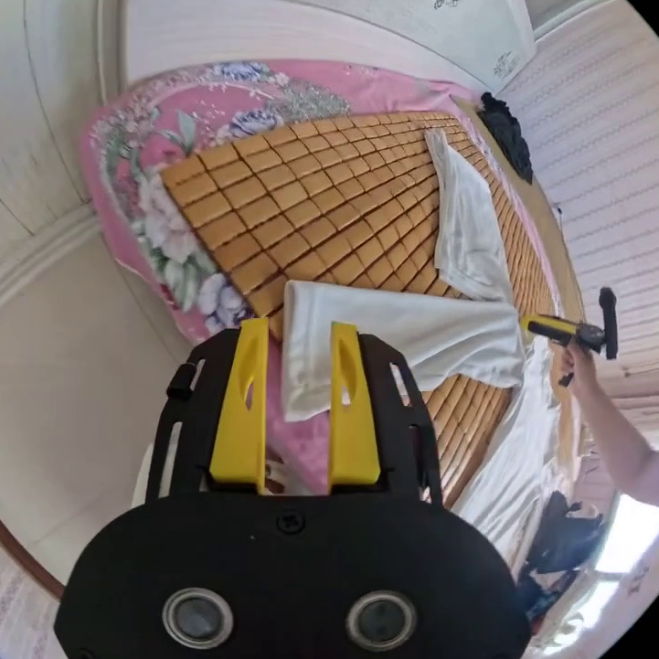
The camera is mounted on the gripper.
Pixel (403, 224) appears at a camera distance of 15.7 in.
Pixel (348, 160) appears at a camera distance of 14.2 in.
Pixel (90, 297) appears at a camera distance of 24.2 in.
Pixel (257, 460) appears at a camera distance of 2.5 in.
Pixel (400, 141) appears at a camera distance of 17.9 in.
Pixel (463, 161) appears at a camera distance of 22.2 in.
